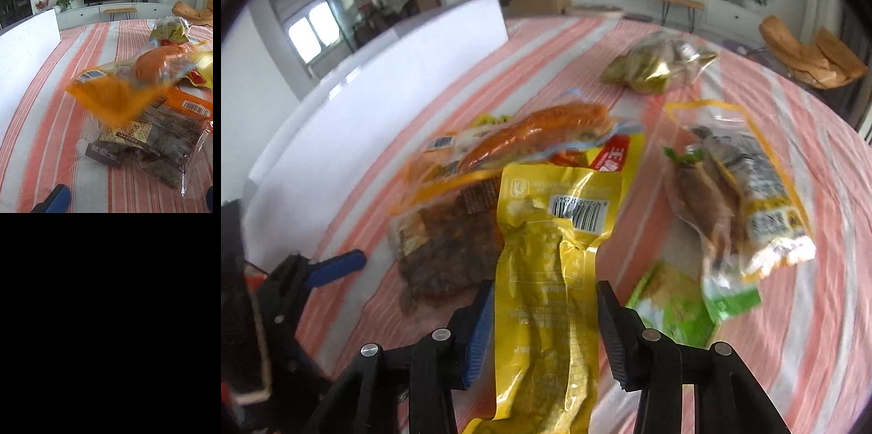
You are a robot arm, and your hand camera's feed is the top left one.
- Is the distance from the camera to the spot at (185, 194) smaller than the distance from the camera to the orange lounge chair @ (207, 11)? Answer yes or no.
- Yes
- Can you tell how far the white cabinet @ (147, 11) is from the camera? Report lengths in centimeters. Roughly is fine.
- About 223 cm
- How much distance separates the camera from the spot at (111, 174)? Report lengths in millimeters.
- About 108 mm
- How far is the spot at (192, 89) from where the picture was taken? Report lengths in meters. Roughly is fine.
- About 0.18 m
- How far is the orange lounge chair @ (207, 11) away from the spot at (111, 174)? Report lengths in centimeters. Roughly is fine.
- About 217 cm
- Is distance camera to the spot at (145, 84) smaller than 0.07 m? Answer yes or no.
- No
